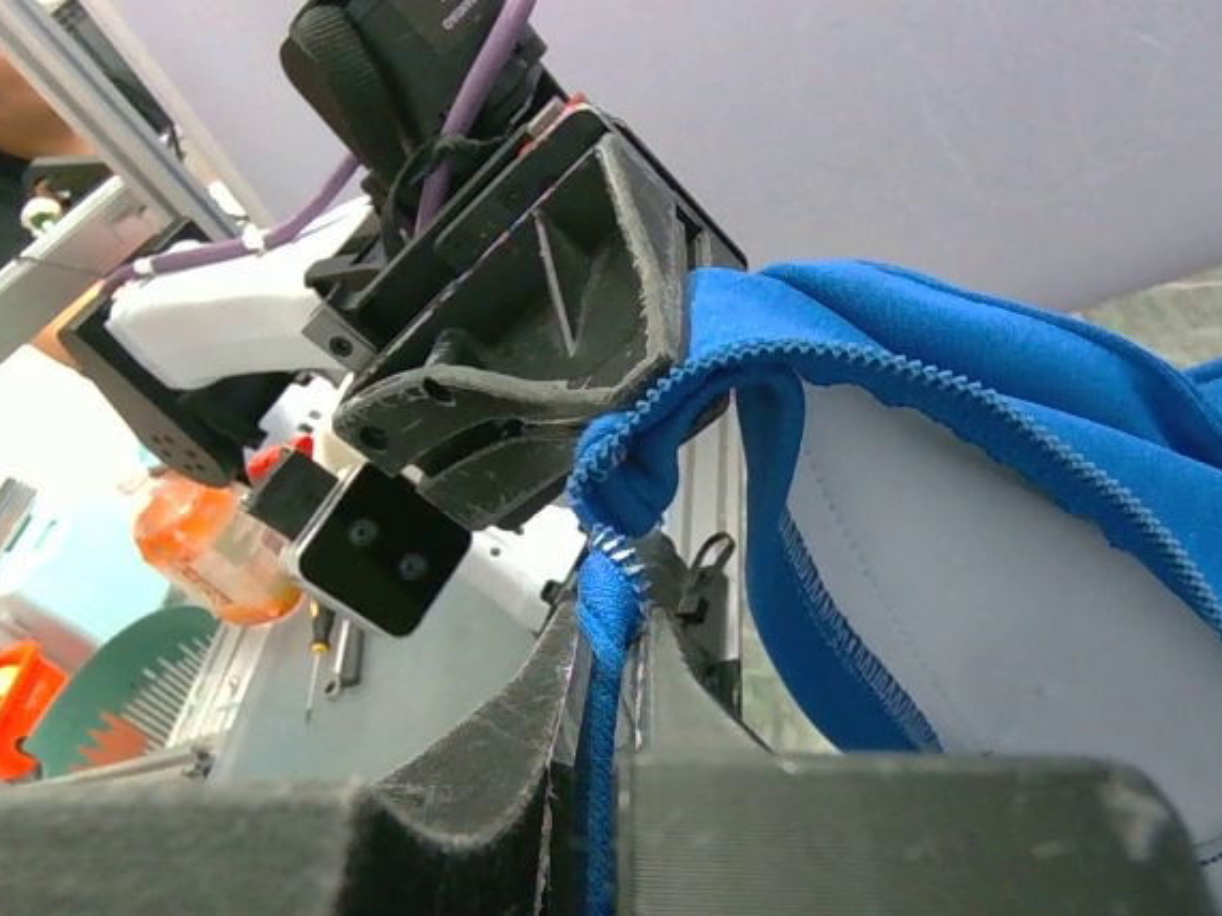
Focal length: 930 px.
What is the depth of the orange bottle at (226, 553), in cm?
85.4
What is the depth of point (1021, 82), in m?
0.611
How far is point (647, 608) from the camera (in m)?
0.133
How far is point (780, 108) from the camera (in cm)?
63.5
